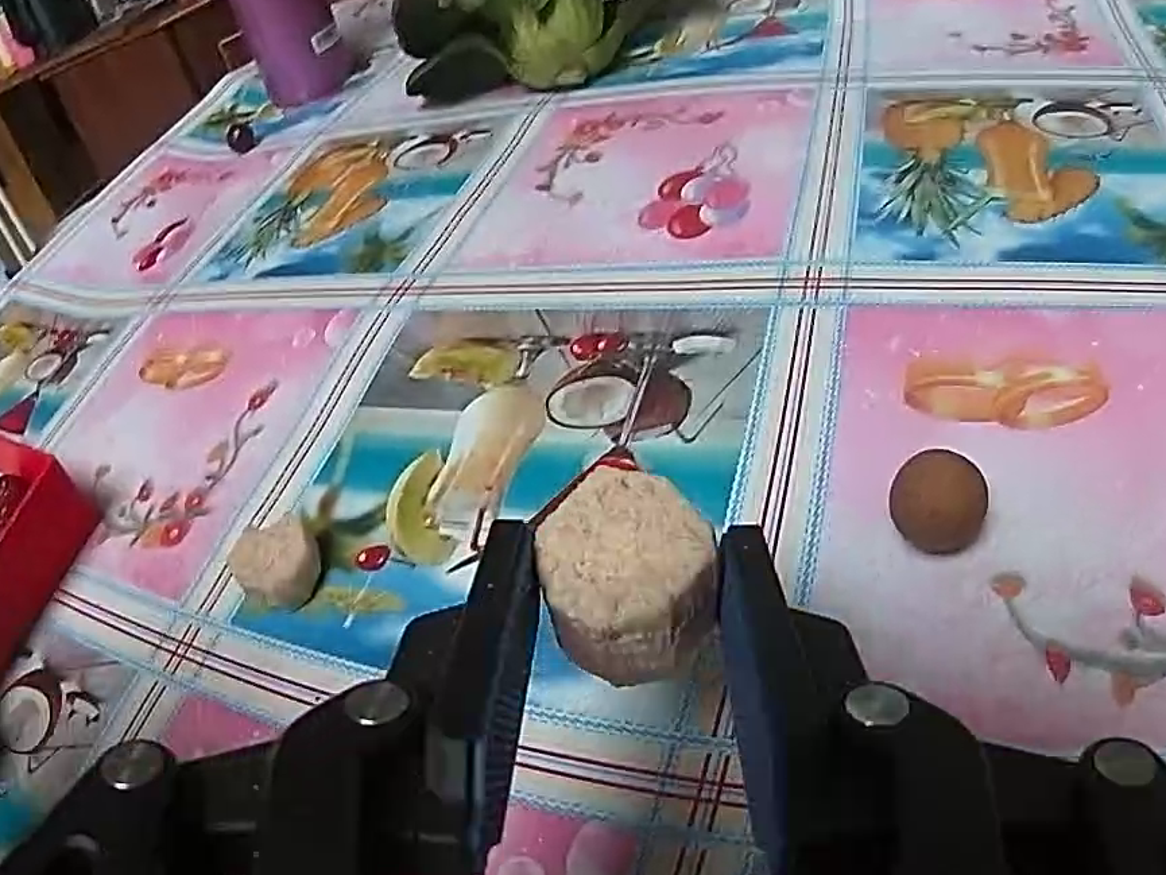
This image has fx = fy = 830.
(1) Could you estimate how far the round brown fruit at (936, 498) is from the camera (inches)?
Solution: 6
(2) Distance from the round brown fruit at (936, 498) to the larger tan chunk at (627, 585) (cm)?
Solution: 8
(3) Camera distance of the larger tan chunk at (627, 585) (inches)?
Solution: 4
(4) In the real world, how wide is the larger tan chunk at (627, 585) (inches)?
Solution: 1
